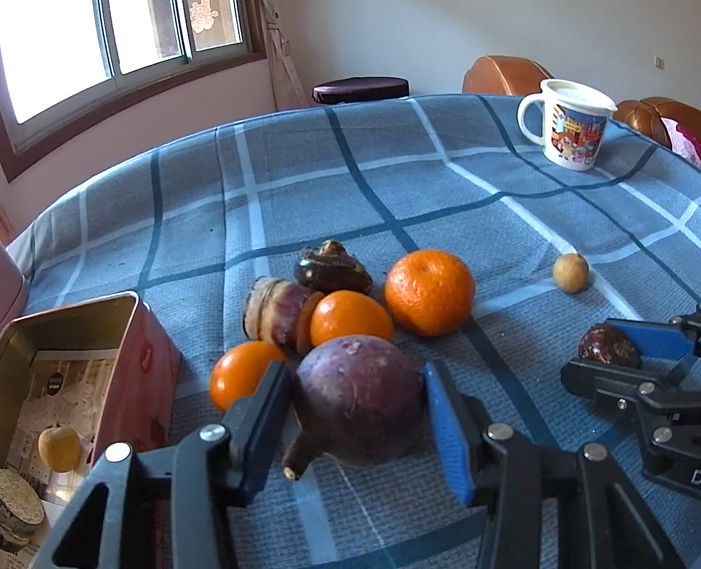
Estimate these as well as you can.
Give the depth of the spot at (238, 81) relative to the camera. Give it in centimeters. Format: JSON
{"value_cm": 164.4}
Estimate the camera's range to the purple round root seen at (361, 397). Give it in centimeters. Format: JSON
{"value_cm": 10.2}
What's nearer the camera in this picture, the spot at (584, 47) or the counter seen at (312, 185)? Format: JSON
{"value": "counter seen at (312, 185)"}
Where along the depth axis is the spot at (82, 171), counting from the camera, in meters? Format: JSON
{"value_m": 0.840}
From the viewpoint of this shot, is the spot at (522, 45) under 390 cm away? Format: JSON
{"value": true}
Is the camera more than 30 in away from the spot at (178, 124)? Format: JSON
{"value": true}
